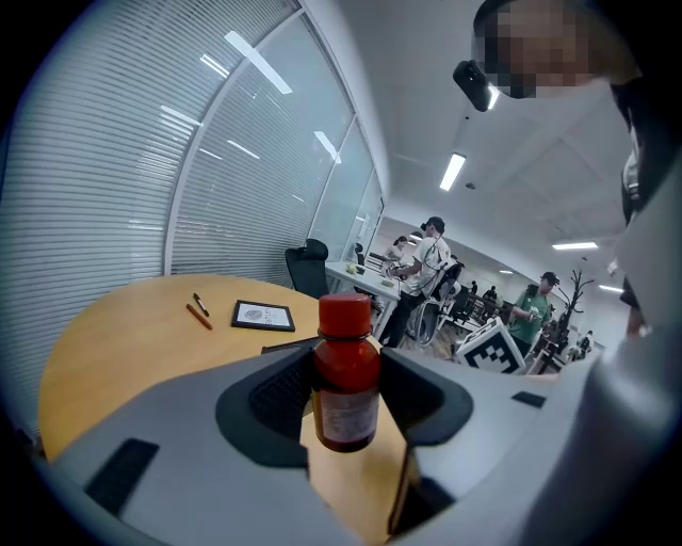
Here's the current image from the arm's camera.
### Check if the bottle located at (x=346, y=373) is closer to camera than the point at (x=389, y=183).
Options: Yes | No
Yes

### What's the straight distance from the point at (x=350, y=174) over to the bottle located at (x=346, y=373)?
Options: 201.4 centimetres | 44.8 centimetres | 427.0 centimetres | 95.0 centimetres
201.4 centimetres

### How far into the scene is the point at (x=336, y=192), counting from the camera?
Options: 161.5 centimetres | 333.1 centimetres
161.5 centimetres

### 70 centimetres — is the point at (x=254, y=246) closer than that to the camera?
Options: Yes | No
No

